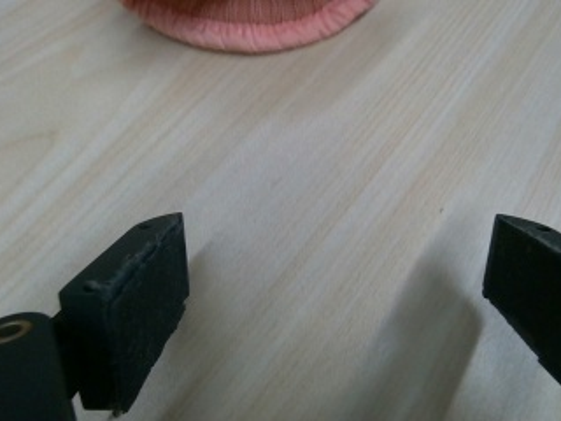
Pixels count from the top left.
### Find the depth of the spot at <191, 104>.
Around 12.9 centimetres.

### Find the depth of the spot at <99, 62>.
Around 13.6 centimetres.

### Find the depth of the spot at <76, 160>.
Around 12.0 centimetres.

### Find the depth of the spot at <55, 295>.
Around 10.5 centimetres.

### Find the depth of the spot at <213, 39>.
Around 13.4 centimetres.

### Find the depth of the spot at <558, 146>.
Around 12.4 centimetres.

